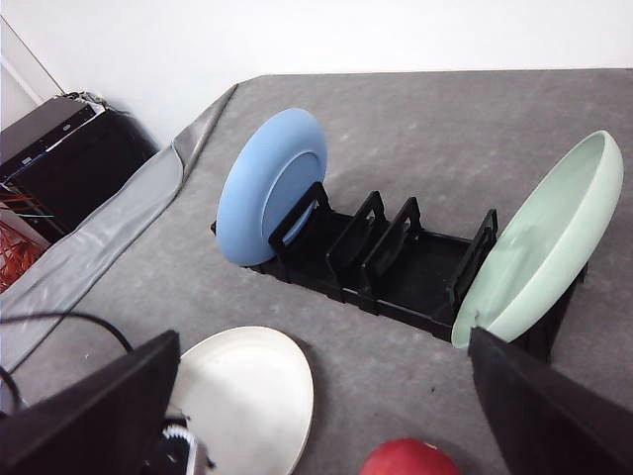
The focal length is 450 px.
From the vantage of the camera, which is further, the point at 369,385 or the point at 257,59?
the point at 257,59

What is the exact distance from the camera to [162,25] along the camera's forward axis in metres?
1.158

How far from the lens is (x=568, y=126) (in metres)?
0.577

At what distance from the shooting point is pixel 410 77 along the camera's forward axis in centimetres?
81.2

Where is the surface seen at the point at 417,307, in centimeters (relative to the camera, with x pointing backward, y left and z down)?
(-46.3, -9.6, 7.4)

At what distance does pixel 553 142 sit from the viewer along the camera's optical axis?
567 millimetres

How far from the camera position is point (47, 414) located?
0.080 m

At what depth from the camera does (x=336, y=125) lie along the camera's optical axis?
2.598 ft

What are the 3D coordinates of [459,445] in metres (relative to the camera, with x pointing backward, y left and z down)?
(-0.368, -0.110, 0.171)

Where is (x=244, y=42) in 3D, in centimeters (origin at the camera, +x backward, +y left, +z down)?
(-102.6, 18.4, -44.3)

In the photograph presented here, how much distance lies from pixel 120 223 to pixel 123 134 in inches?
42.97

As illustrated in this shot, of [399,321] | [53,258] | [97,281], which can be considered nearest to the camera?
[399,321]

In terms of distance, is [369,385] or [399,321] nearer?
[369,385]

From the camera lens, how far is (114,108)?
5.816 ft

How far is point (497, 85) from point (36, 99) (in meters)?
2.372

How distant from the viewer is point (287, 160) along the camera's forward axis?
48.0 centimetres

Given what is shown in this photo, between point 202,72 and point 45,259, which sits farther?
point 202,72

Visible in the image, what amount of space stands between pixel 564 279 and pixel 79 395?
0.271 meters

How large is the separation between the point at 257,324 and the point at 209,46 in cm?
83.7

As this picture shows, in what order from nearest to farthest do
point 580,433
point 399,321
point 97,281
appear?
point 580,433 → point 399,321 → point 97,281

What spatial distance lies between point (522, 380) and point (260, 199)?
39.4cm

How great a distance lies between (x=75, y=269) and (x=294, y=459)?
56.3 cm

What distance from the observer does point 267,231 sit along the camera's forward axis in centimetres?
50.8
